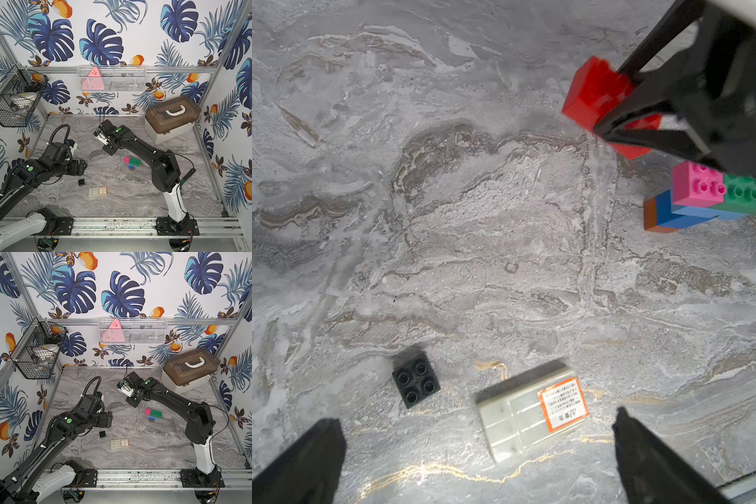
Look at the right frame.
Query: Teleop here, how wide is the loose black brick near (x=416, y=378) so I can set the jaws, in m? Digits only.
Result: 0.03
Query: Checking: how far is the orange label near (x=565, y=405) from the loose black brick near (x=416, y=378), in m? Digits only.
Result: 0.14
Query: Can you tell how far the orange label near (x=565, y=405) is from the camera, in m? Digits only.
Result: 0.28
